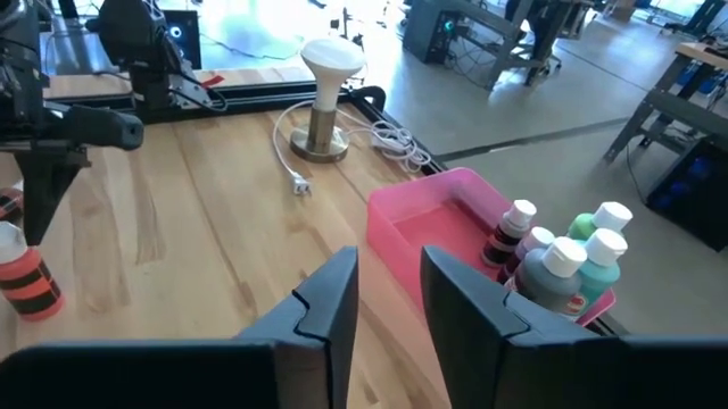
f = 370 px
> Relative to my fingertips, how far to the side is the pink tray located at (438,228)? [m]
It comes to 0.099m to the right.
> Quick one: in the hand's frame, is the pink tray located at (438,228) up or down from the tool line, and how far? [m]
Move 0.169m down.
